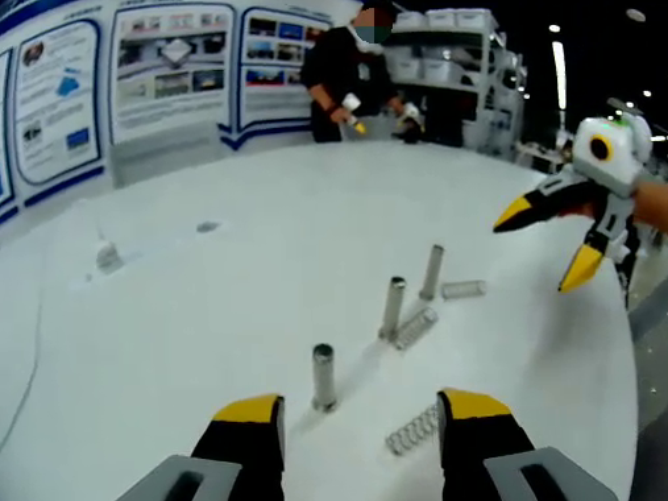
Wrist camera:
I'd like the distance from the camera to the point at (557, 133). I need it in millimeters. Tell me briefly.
The camera sees the point at (557, 133) at a depth of 3262 mm.
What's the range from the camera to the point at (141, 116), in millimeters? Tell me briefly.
The point at (141, 116) has a depth from the camera of 1400 mm.
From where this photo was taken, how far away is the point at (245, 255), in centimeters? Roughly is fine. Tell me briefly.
The distance between the lens and the point at (245, 255) is 34 cm.
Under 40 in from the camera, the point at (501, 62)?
no
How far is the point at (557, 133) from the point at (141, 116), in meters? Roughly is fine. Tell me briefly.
The point at (557, 133) and the point at (141, 116) sit about 5.45 m from each other.
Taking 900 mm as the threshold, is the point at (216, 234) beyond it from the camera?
no
